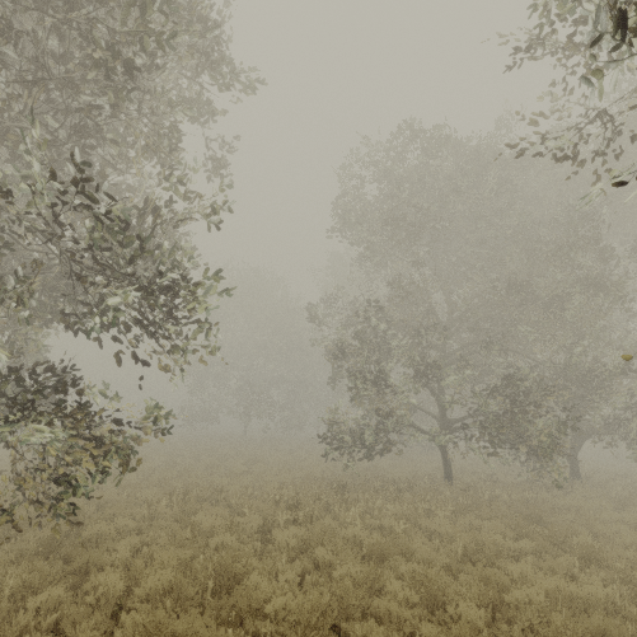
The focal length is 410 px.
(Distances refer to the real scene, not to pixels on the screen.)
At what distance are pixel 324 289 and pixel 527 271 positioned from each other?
959 inches

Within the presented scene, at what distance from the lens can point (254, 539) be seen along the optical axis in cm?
874

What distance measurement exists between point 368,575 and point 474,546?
3.12 m

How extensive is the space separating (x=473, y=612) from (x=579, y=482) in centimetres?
1413

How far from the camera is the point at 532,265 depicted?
51.8ft

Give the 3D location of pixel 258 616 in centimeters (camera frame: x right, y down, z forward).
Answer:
(-85, 419, 550)

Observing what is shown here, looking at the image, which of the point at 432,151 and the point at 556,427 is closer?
the point at 556,427

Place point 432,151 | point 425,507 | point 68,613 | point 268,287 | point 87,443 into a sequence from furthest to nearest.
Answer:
point 268,287 > point 432,151 > point 425,507 > point 87,443 > point 68,613

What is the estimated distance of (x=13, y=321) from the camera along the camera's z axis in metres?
9.45

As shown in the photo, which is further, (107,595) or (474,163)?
(474,163)

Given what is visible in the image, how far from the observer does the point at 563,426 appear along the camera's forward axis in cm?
1245

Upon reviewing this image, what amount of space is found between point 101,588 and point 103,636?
92 centimetres

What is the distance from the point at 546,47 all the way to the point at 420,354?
11797 mm

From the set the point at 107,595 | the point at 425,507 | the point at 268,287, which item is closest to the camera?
the point at 107,595

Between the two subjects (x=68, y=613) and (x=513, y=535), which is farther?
(x=513, y=535)

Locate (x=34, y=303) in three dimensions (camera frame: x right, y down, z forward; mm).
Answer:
(-3731, -190, 5140)

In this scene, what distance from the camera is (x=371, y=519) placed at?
10240mm

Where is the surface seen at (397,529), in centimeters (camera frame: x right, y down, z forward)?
(180, 492, 936)

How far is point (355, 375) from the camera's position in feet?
44.5

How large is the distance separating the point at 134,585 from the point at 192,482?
7.14m

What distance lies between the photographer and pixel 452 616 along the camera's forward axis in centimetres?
603
